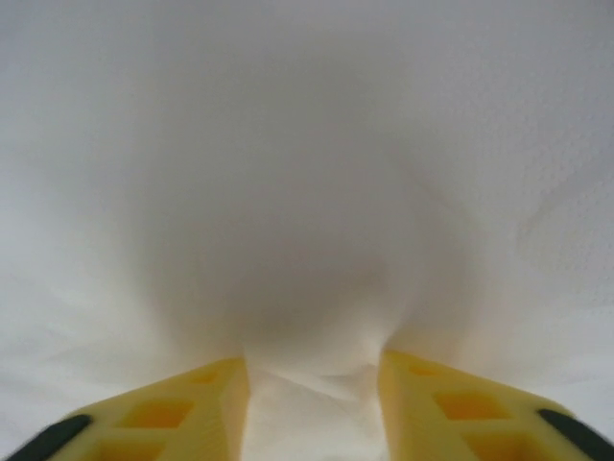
[request] Is point <21, 393> more in the foreground than point <478, 439>? Answer yes or no.
[reply] No.
[request] Judging from the image, how far is point <392, 198> from point <92, 128>? Answer in cm.
[reply] 6.0cm.
[request] How much is the distance from point <170, 424> to point <478, 439>? Answer in cm.
[reply] 5.6cm.
[request] For this image, determine the depth of point <170, 424>. Answer in cm.
[reply] 7.3cm.
[request] Point <36, 50>: less than 4cm from camera? Answer yes or no.
[reply] No.
